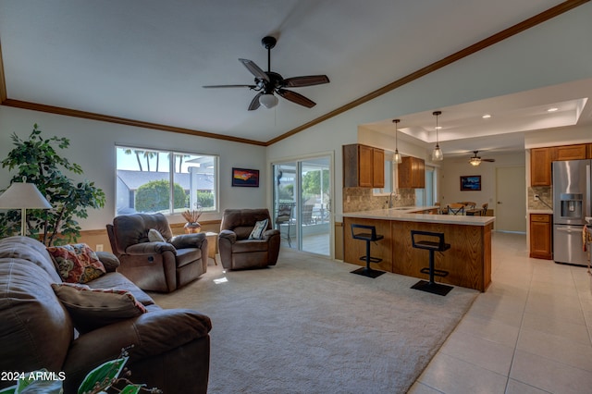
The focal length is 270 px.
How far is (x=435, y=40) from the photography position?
3305 mm

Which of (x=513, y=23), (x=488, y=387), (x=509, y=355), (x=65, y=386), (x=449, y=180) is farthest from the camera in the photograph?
(x=449, y=180)

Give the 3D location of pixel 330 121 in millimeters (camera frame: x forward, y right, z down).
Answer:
(5270, 672, -1461)

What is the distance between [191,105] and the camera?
430 centimetres

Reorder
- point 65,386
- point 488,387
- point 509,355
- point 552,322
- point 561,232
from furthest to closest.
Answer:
1. point 561,232
2. point 552,322
3. point 509,355
4. point 488,387
5. point 65,386

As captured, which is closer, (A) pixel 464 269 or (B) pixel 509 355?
(B) pixel 509 355

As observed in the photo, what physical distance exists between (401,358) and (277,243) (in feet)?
9.36

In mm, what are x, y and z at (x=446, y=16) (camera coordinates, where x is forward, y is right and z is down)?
(2920, 1614, -1942)

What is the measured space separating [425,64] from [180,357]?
173 inches

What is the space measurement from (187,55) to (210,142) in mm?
2687

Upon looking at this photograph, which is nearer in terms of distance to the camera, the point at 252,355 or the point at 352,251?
the point at 252,355

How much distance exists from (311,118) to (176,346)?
184 inches

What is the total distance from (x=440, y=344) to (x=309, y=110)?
396 cm

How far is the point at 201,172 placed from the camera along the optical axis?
561cm

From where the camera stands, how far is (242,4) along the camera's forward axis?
2.43 metres

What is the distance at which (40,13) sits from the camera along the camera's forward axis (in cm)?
233

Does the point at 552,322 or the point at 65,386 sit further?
the point at 552,322

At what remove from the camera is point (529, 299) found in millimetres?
3227

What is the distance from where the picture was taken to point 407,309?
298 centimetres

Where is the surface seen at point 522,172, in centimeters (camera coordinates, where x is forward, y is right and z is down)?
(810, 674, -73)

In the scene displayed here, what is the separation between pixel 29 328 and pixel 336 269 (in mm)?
3987

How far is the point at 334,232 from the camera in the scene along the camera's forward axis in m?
5.22

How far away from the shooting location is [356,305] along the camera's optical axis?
308cm
